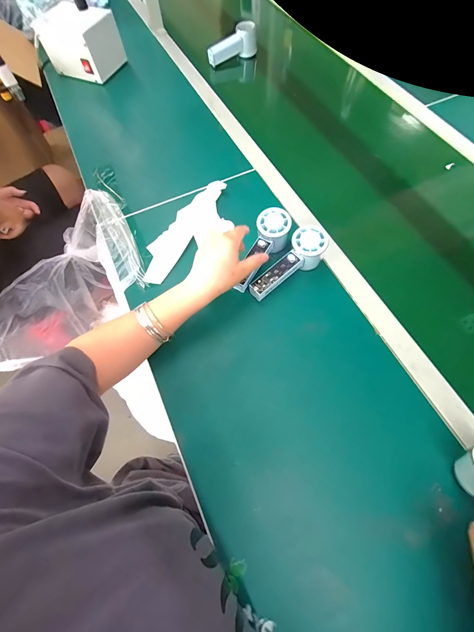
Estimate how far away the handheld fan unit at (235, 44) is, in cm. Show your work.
Opposite edges: (207, 50), (256, 37)
Actual span: about 14.2 cm
Span in the image = sqrt((256 - 207)^2 + (50 - 37)^2) = 51 px
Focal length: about 260 px
Depth = focal length * actual span / span in the image = 260 * 14.2 / 51 = 72.4 cm
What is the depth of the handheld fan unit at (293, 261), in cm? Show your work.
Opposite edges: (321, 228), (259, 301)
Actual span: about 16.3 cm
Span in the image = sqrt((321 - 259)^2 + (301 - 228)^2) = 96 px
Depth = focal length * actual span / span in the image = 260 * 16.3 / 96 = 44.1 cm
